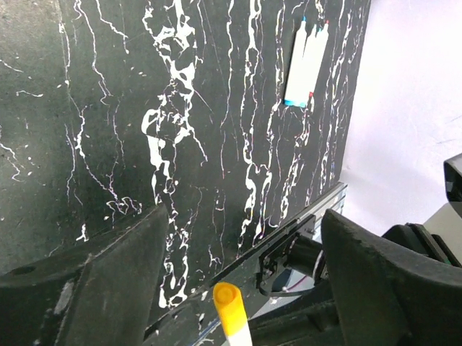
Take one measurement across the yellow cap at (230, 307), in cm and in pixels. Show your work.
Real size ~ 1.2 cm
Edges: (217, 311), (243, 304)
Size in the image = sqrt((243 - 217)**2 + (311 - 304)**2) = 27 px
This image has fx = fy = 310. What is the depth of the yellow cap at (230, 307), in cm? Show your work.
Depth = focal length * real size / size in the image = 310 * 1.2 / 27 = 13.8 cm
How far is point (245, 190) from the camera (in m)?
0.395
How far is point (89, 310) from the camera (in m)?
0.062
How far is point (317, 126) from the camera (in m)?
0.533
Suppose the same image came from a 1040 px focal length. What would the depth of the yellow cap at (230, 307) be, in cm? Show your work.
Depth = focal length * real size / size in the image = 1040 * 1.2 / 27 = 46.2 cm
